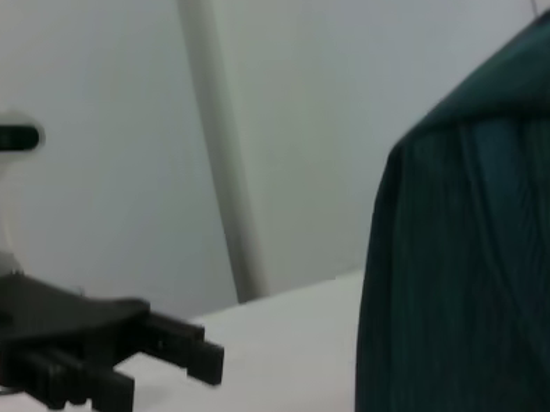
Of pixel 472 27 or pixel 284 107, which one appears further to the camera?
pixel 284 107

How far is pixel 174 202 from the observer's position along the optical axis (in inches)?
60.27

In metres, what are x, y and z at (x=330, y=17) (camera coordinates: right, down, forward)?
(0.067, -0.228, 1.011)

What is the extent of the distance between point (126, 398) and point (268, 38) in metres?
0.825

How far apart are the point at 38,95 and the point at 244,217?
418mm

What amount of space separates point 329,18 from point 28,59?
650 millimetres

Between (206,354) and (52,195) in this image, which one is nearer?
(206,354)

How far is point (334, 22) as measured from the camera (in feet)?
3.306

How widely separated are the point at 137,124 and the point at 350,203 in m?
0.550

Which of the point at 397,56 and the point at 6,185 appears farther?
the point at 6,185

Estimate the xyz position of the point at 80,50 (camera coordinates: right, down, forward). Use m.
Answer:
(-0.339, -0.270, 1.450)

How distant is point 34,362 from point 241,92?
93.6 cm

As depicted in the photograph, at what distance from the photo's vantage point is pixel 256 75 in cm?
124.6

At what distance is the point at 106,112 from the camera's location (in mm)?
1479

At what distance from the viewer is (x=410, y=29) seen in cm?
88.1

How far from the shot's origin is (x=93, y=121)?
147.9 centimetres

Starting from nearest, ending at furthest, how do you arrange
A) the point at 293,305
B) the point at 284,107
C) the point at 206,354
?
the point at 206,354 < the point at 293,305 < the point at 284,107

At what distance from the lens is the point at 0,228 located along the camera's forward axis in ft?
4.835

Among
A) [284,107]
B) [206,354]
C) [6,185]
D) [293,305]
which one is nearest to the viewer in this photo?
[206,354]

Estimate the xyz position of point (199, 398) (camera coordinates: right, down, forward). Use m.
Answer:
(-0.056, 0.143, 0.635)

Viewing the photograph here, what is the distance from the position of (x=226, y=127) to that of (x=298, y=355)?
0.765m

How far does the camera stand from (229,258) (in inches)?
60.77

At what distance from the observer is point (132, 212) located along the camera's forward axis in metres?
1.523
